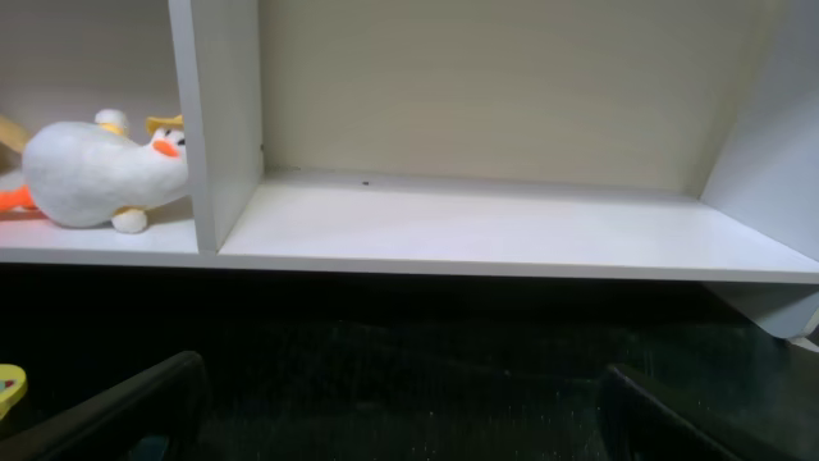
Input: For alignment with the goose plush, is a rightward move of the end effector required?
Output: no
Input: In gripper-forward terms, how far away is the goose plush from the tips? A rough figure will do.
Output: roughly 8 inches
